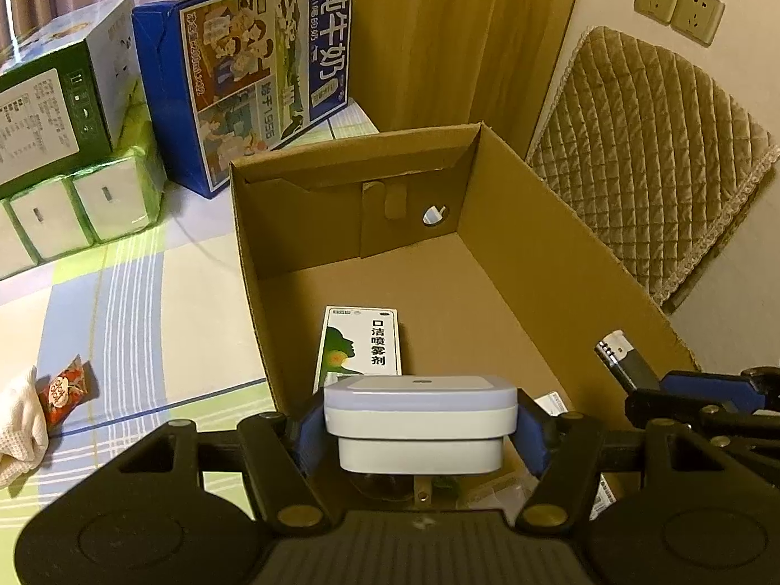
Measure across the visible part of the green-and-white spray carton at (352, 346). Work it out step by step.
Physical size ≈ 5.6 cm
Edge pixels: (318, 349), (399, 342)
Apparent size = √((399 - 318)² + (349 - 342)²) = 81 px
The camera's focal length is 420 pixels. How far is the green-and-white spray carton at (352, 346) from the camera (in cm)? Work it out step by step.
Depth = focal length × physical size / apparent size = 420 × 5.6 / 81 = 29.0 cm
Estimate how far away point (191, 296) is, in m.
0.340
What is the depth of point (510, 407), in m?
0.116
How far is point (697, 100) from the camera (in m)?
0.488
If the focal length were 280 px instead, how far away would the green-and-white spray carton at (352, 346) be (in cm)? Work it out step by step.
Depth = focal length × physical size / apparent size = 280 × 5.6 / 81 = 19.4 cm
